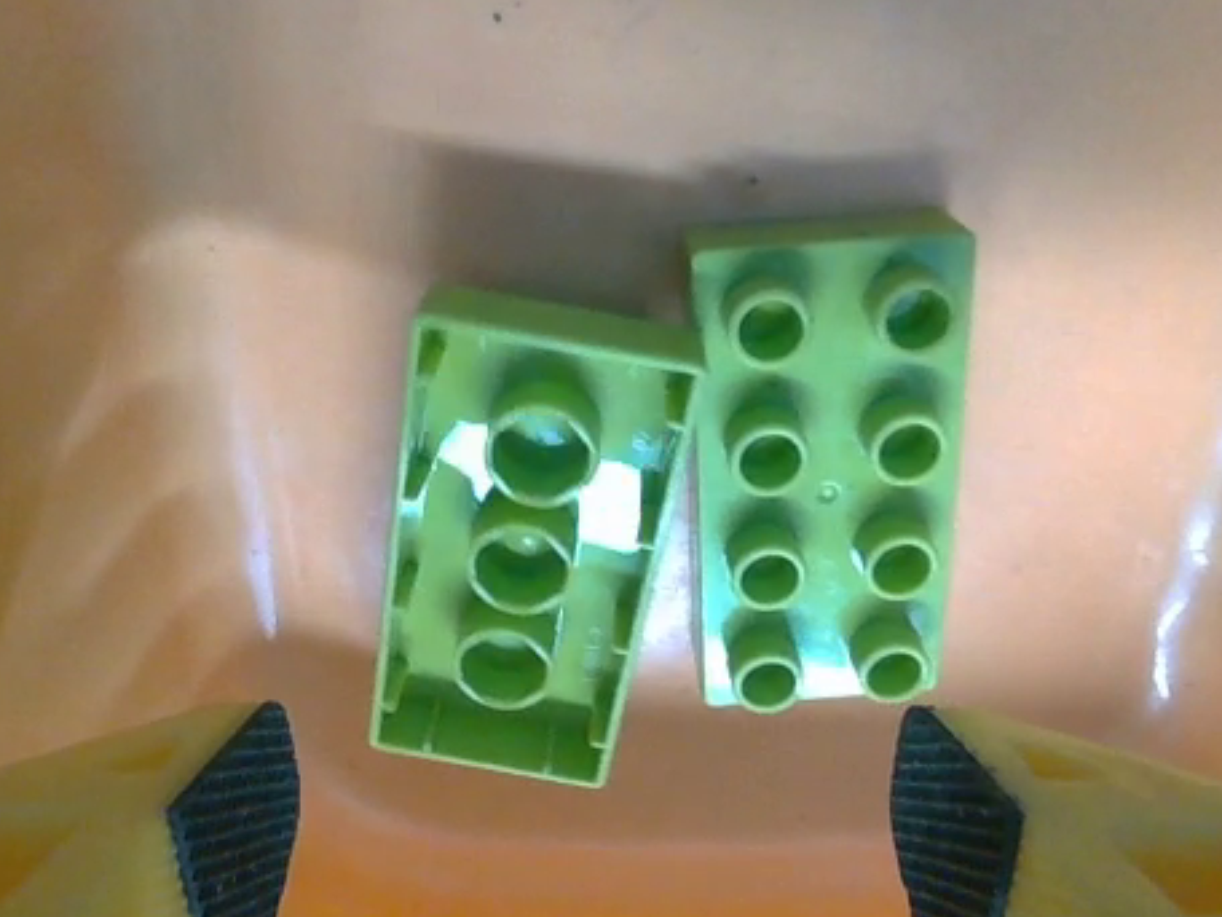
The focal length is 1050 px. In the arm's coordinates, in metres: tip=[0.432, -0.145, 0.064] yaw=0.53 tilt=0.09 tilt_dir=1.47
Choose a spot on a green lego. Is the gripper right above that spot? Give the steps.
Green lego: at (545, 411)
Spot straight below the gripper: (579, 549)
Offset right in the picture ≈ -0.004 m
Offset up in the picture ≈ 0.020 m
Picture right, in the arm's axes = (cos(yaw), sin(yaw)) = (cos(0.53), sin(0.53)) = (0.863, 0.506)
Picture up, in the arm's axes = (-sin(yaw), cos(yaw)) = (-0.506, 0.863)
Move = offset right × picture right + offset up × picture up = -0.004 × (0.863, 0.506) + 0.020 × (-0.506, 0.863) = (-0.014, 0.015) m
New position = tip + move = (0.432, -0.145) + (-0.014, 0.015) = (0.418, -0.130) m
Length of the move = √((-0.014)² + 0.015²) = 0.021 m
Lined up (within 0.02 m)? 0.021 ≥ 0.02, so no
